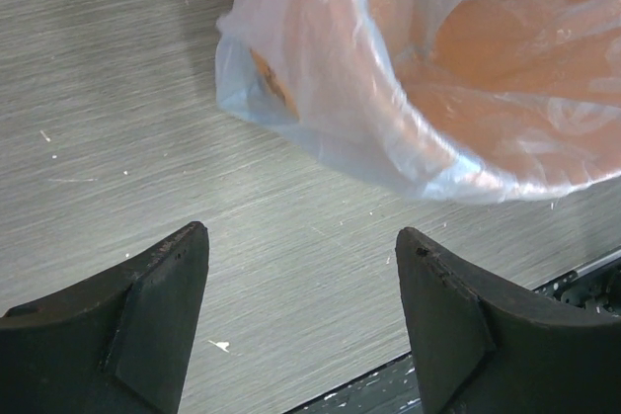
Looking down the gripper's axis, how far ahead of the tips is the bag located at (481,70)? It's 21.2 cm.
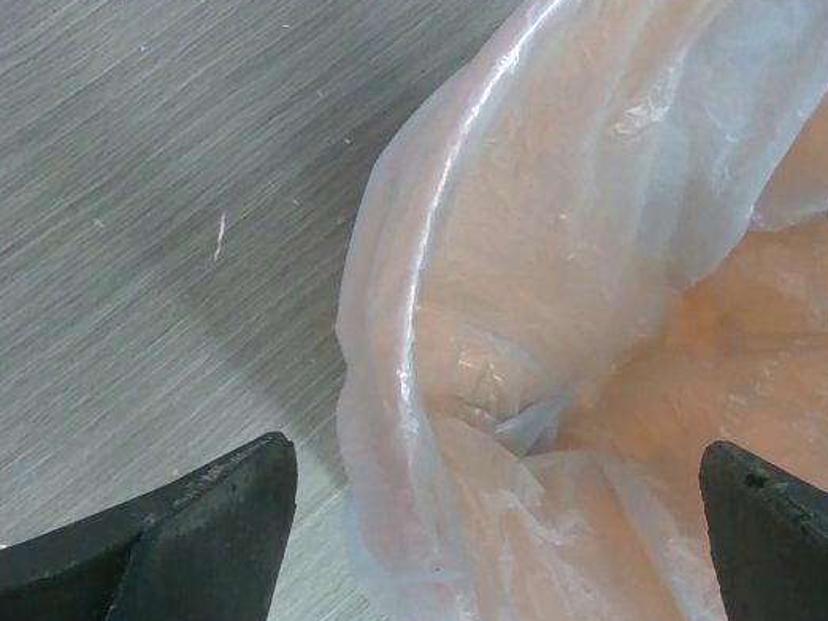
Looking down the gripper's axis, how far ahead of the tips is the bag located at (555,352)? It's 17.2 cm.
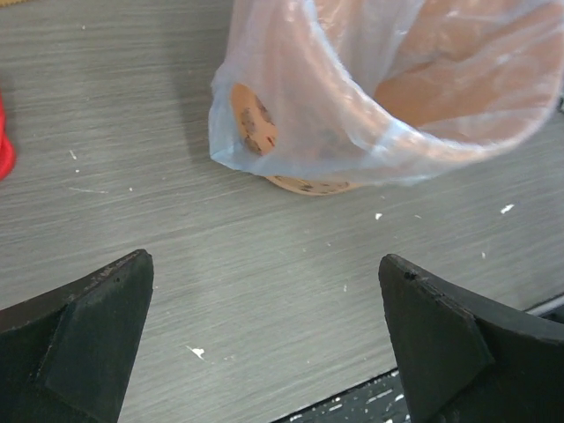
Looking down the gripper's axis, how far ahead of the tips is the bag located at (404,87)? It's 29.5 cm.
